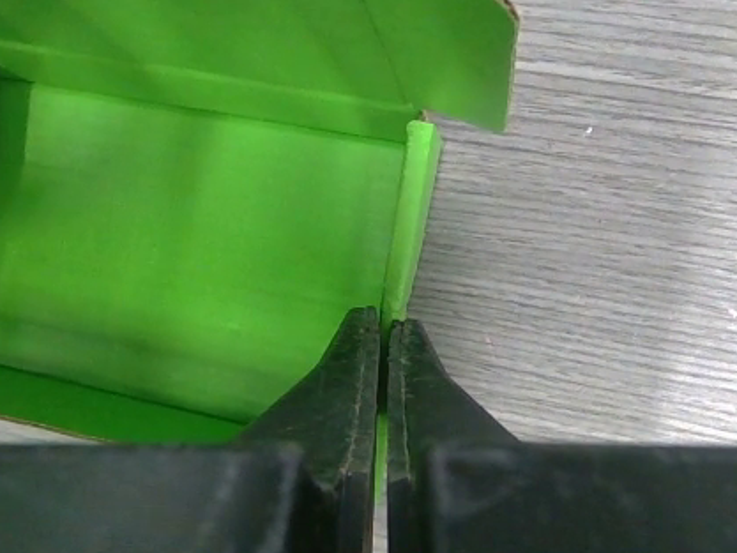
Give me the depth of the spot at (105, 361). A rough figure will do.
Maybe 18 cm.
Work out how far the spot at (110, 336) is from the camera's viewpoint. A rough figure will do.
It's roughly 18 cm from the lens.
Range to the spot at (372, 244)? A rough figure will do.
16 cm, roughly.
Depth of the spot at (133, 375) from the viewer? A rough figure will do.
Roughly 18 cm.
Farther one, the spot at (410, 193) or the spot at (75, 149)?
Probably the spot at (75, 149).
